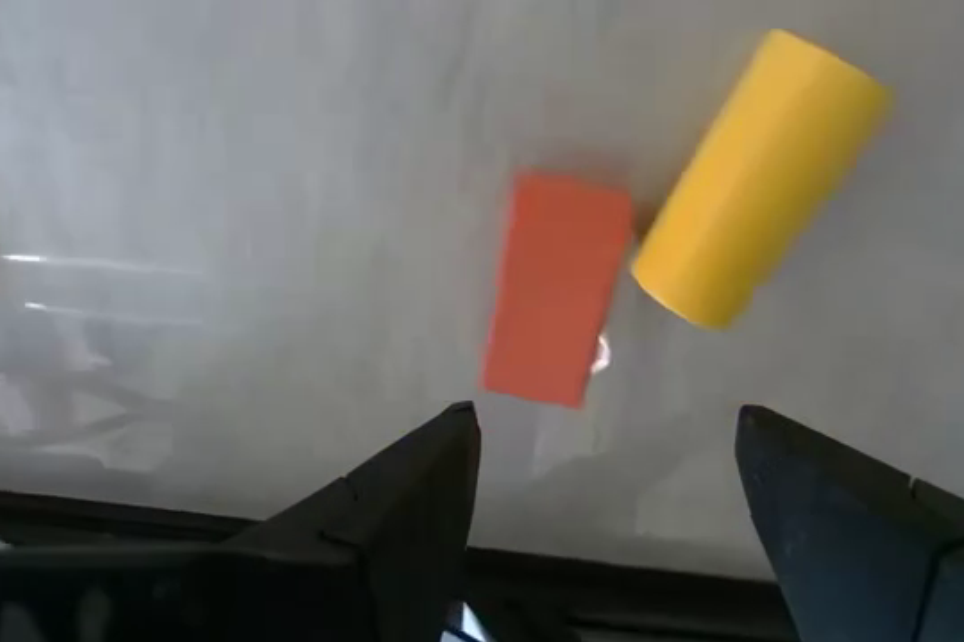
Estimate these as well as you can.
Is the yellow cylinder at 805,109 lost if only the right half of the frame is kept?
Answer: no
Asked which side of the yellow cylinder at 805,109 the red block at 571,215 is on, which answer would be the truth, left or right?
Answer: left
